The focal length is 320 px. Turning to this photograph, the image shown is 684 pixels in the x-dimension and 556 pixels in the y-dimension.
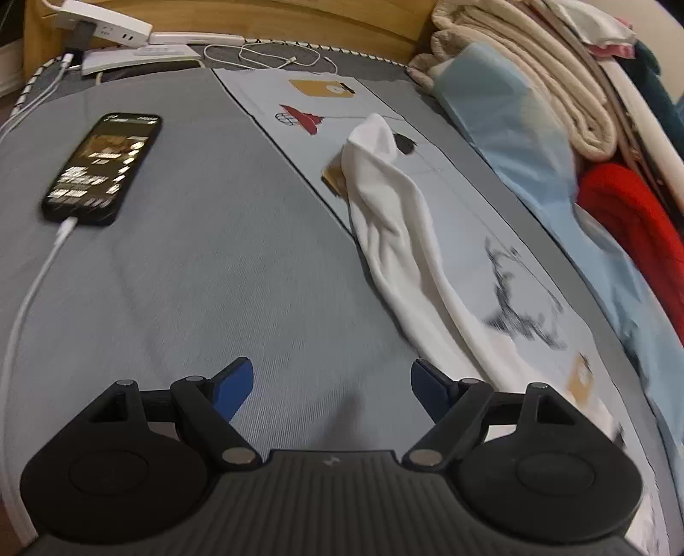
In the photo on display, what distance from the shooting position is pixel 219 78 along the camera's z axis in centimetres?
37.2

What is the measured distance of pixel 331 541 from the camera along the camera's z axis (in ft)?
0.128

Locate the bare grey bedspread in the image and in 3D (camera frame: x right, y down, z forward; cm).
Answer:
(192, 278), at (-9.8, -0.7, 20.5)

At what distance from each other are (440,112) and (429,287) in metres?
0.597

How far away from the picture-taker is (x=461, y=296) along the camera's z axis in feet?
0.999

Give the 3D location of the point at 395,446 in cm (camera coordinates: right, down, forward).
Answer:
(4.0, 10.6, 19.4)

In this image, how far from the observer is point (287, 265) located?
0.242 metres

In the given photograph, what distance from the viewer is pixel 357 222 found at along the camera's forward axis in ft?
0.968

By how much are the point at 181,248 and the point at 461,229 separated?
0.320m

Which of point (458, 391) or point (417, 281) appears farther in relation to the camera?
point (417, 281)

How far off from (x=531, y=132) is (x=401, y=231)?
1.681ft

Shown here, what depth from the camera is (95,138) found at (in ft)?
0.705

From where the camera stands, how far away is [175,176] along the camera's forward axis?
24.7 cm

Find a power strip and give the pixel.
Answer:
[107, 21]

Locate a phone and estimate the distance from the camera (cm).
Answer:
[100, 169], 20.0 cm

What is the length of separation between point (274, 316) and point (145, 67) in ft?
1.436

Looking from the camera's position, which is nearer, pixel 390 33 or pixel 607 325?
pixel 607 325

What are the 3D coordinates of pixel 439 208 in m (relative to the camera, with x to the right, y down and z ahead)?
(0.132, -0.101, 0.383)

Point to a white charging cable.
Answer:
[39,282]

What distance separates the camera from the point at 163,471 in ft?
0.165

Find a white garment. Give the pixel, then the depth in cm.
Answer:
[397, 222], 28.6 cm

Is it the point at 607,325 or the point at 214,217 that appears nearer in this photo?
the point at 214,217
